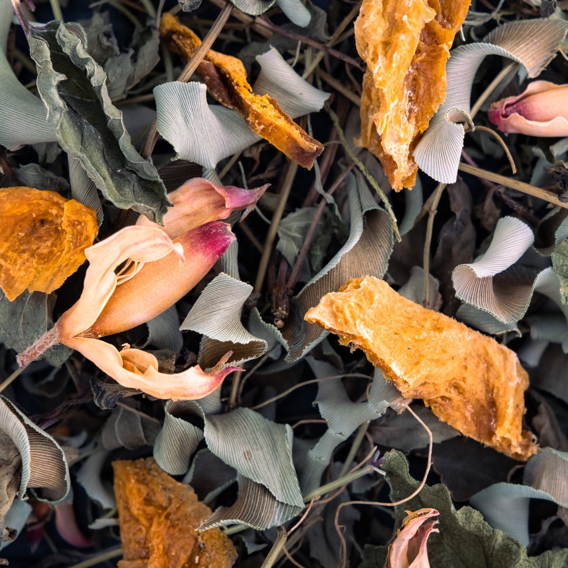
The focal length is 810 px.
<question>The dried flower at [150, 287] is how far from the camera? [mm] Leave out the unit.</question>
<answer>94</answer>
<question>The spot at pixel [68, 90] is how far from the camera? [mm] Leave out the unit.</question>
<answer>91</answer>
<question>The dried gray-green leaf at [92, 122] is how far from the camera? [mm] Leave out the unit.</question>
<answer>92</answer>
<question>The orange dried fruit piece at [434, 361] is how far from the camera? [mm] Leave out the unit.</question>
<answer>98</answer>
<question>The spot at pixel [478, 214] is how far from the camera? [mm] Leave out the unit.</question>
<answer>111</answer>
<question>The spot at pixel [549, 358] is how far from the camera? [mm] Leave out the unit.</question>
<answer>113</answer>
